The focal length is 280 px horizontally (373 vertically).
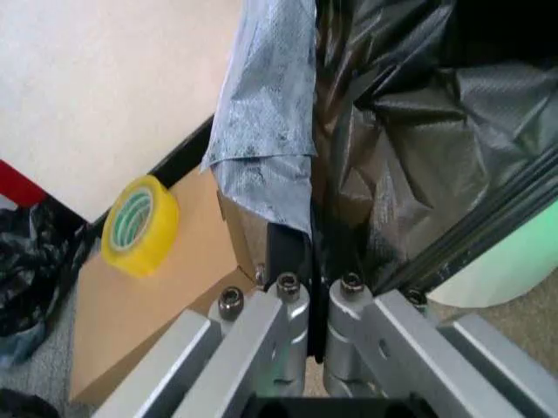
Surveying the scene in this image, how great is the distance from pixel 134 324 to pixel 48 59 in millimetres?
310

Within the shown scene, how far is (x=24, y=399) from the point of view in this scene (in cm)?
40.7

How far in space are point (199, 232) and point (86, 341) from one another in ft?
0.72

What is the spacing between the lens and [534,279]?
0.935 ft

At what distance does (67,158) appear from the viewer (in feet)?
1.59

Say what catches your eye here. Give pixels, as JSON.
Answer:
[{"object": "garbage bag", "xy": [418, 131]}]

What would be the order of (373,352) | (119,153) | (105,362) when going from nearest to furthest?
(373,352) → (105,362) → (119,153)

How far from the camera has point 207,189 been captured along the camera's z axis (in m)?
0.45

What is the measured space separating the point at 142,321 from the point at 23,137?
0.29 m

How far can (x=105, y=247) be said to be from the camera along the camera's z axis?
0.43m

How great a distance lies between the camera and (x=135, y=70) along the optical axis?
44.9 cm

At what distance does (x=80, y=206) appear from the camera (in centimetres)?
54.1

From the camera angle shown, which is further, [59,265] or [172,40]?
[59,265]

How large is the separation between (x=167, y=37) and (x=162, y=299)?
0.30 m

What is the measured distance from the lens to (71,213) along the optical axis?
0.58 metres

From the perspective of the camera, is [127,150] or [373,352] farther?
[127,150]

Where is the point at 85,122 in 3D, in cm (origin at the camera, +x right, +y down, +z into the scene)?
(-31.9, -11.0, 46.3)

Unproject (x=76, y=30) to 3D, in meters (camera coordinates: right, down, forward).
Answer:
(-0.285, -0.191, 0.393)
